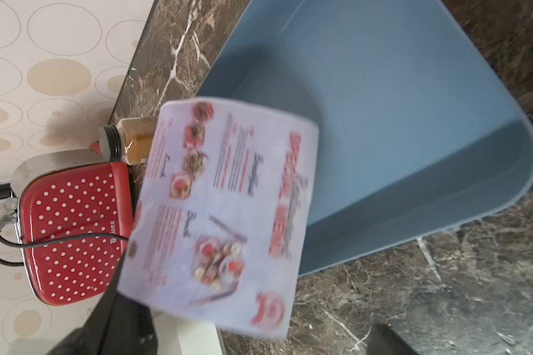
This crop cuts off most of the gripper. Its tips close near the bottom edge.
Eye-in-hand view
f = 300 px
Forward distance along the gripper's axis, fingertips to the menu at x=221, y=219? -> 107 millimetres
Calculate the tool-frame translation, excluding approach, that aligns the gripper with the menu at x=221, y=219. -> left by 7 millimetres / down by 32 millimetres
